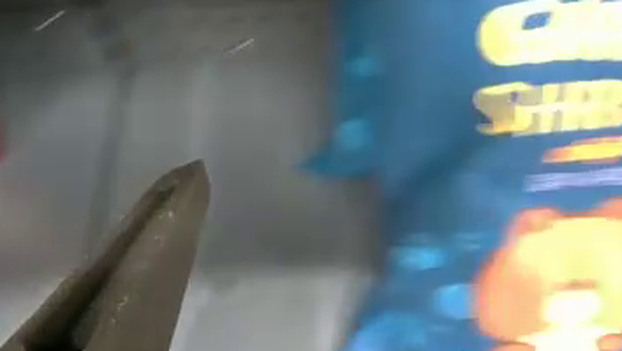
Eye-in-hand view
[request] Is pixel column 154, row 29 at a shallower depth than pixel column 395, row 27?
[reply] no
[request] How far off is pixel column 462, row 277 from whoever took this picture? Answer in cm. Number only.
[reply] 24.6
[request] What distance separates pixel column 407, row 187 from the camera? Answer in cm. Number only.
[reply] 25.1
